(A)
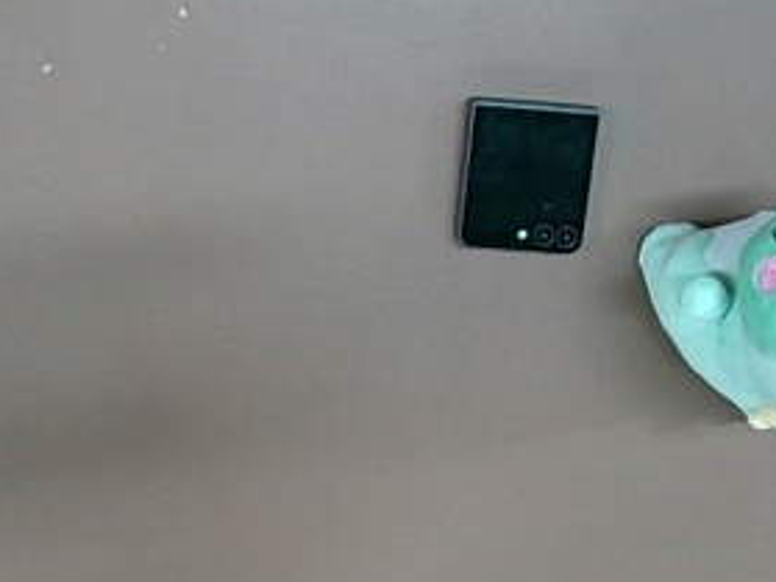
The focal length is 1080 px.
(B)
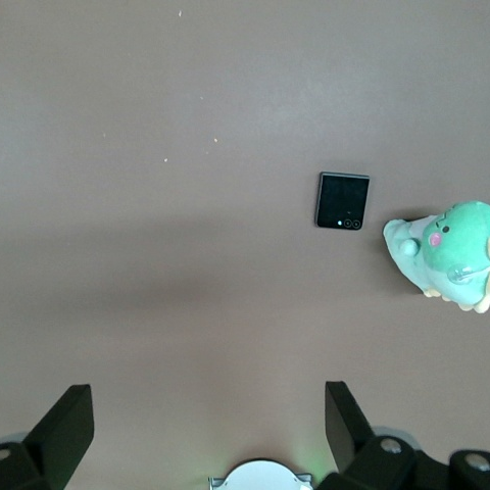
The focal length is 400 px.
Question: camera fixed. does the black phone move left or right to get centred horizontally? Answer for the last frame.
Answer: left

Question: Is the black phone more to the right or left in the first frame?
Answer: right

